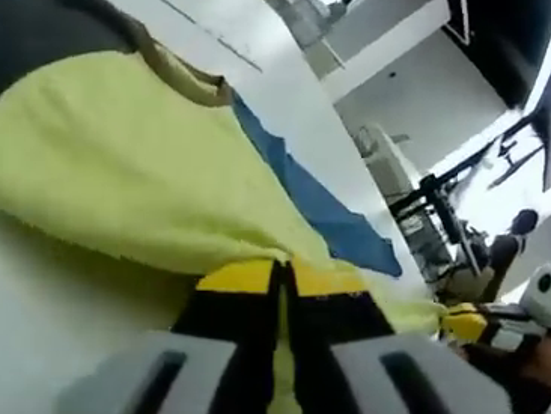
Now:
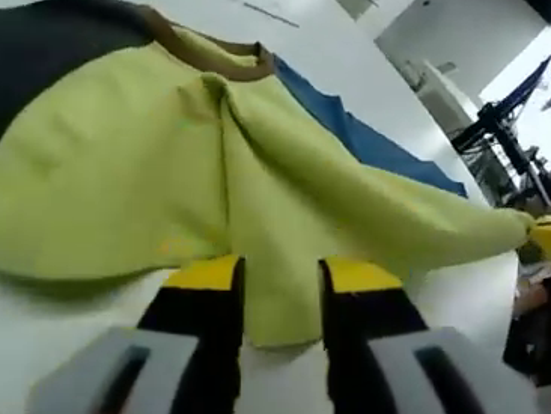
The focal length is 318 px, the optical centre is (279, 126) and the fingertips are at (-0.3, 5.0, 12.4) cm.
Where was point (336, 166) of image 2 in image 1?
[268, 198]
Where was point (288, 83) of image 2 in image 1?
[240, 116]
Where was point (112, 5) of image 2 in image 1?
[112, 12]
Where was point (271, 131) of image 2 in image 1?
[217, 154]
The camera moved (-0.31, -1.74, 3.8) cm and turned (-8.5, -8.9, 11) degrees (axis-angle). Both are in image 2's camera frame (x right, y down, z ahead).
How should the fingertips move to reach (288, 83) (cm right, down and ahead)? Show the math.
In image 1: (240, 116)
Lens distortion: small
Without the rotation = (240, 116) rotated by (8.5, 8.9, -11) degrees = (283, 72)
Disparity in y = 72 - 83 = -11 px
Pixels from centre = 72 - 126 = -54 px
Depth = (focal length · move down - pixels from centre · move ahead) / disparity = (318 · (-1.74) - (-54) · 3.8) / (-11) = (-553.32 - (-205.2)) / (-11) = -348.12 / (-11) = 31.6 cm
Right of the camera = (x - centre x) · depth / focal length = (288 - 279) · 31.6 / 318 = 0.9 cm
Down from the camera = (y - centre y) · depth / focal length = (83 - 126) · 31.6 / 318 = -4.3 cm
From the fingertips = (right, down, depth) - fingertips = (0.9, -4.3, 31.6) - (-0.3, 5.0, 12.4) = (1.2, -9.3, 19.2) cm
If I closed now, would that point be between the fingertips? no
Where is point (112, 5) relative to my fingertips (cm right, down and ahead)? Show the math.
In image 1: (112, 12)
Lens distortion: too large to triangulate
Depth by eye ≈ 19.7 cm
Right of the camera ≈ -12.2 cm
Down from the camera ≈ -8.8 cm
From the fingertips = (right, down, depth) - fingertips = (-12.2, -8.8, 19.7) - (-0.3, 5.0, 12.4) = (-11.9, -13.8, 7.3) cm
If I closed now, would that point be between the fingertips? no
